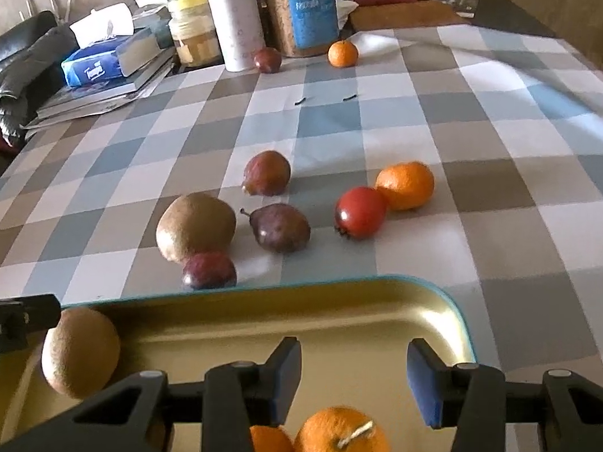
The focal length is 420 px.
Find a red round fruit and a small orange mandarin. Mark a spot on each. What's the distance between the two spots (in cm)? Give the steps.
Red round fruit: at (360, 212), depth ≈ 27.6 cm
Small orange mandarin: at (405, 186), depth ≈ 28.3 cm
Offset in the image plane ≈ 3.6 cm
Depth offset = 28.3 - 27.6 = 0.7 cm
Straight-line distance = sqrt(offset in the image plane^2 + depth offset^2) = sqrt(3.6^2 + 0.7^2) = 3.7 cm
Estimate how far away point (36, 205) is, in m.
0.386
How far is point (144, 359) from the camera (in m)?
0.236
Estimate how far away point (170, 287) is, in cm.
28.1
